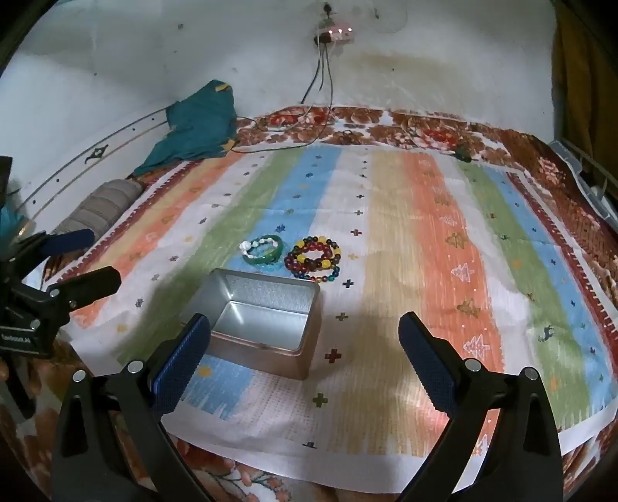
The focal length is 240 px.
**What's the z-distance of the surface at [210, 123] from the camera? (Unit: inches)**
35 inches

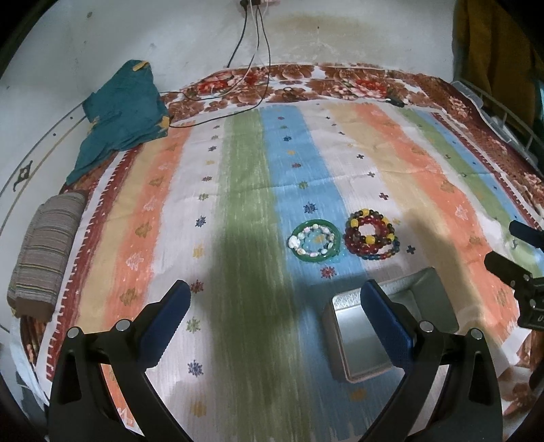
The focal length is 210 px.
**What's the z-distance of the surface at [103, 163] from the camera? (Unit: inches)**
21 inches

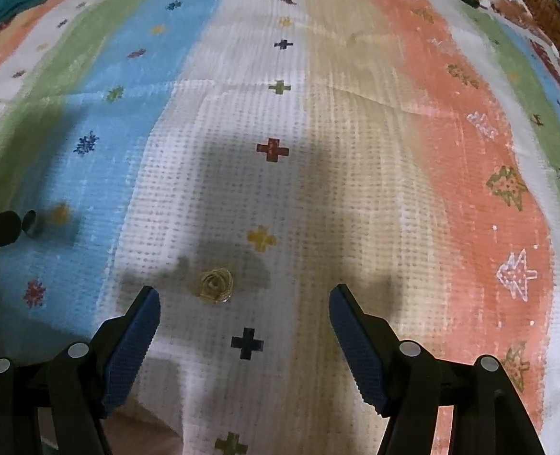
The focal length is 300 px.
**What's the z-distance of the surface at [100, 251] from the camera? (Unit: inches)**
6 inches

